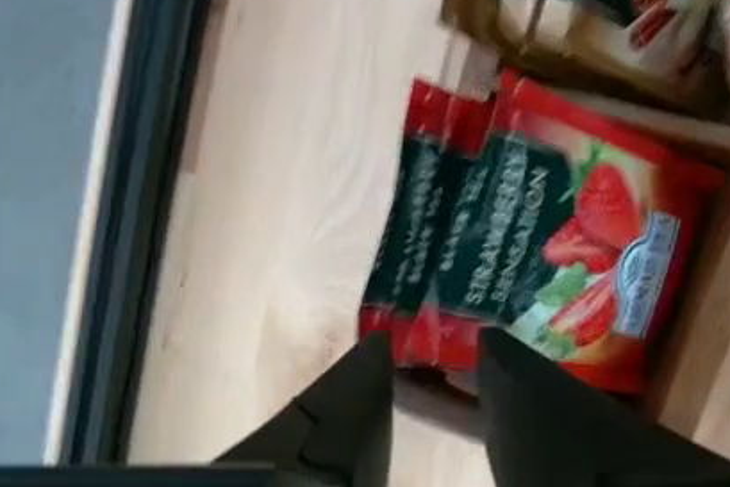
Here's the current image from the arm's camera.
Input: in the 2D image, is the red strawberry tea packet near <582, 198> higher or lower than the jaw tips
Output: higher
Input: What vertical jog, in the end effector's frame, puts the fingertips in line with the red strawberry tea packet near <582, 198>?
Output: up 2.4cm
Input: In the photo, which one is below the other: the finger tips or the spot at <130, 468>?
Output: the spot at <130, 468>
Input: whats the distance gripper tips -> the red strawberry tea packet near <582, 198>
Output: 5.0cm
